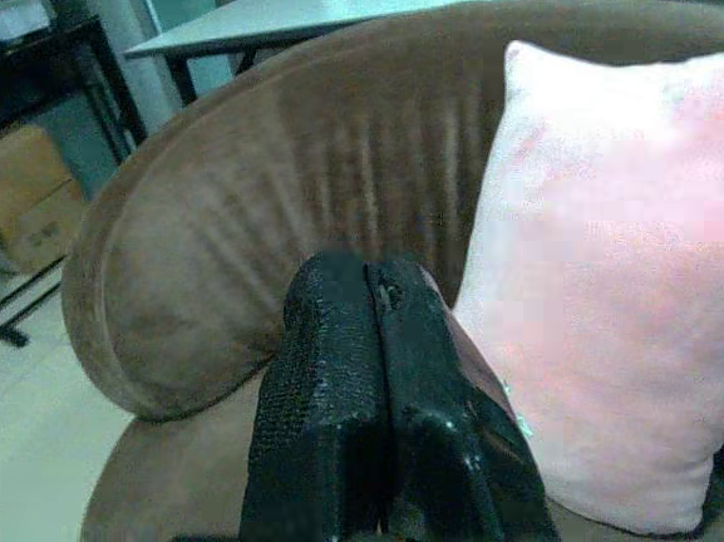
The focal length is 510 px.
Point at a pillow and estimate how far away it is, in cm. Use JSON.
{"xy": [591, 300], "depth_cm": 38.2}
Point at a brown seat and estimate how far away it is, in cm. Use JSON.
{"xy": [351, 141], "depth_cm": 59.8}
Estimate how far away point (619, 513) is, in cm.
41.9
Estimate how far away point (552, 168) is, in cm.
41.4
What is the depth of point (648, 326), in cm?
35.9
